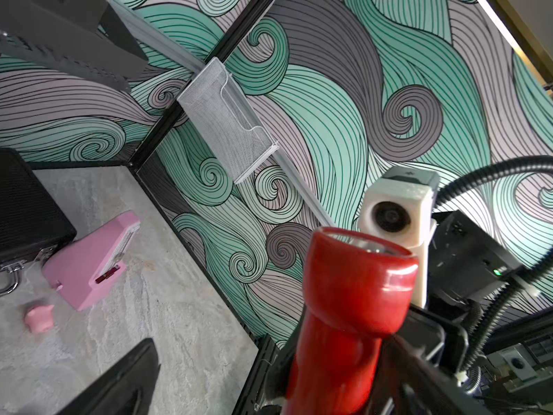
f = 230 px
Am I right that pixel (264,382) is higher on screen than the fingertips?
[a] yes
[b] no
b
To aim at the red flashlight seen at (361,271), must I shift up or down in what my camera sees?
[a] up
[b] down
a
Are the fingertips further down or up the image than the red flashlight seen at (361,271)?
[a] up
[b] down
b
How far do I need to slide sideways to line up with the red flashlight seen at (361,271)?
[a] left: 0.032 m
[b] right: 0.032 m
b
